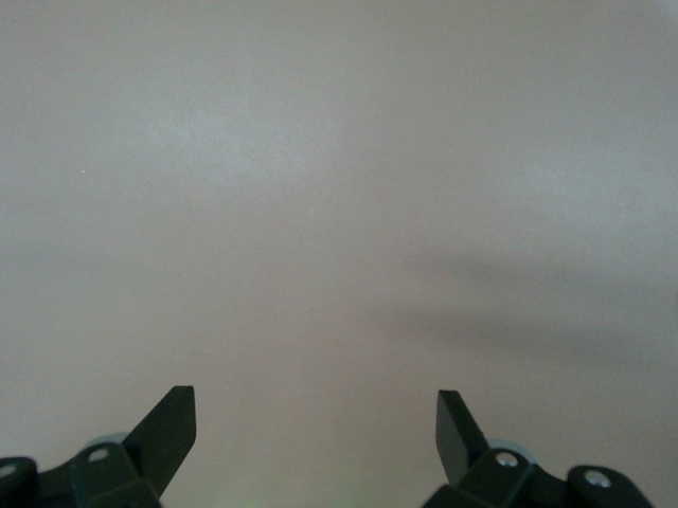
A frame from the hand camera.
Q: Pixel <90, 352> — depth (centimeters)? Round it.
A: 65 centimeters
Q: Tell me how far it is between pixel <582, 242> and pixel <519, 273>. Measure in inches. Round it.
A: 4 inches
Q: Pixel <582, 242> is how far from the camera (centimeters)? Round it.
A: 59 centimeters
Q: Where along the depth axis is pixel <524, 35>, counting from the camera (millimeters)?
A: 557 millimeters
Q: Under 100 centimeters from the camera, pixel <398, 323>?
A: yes
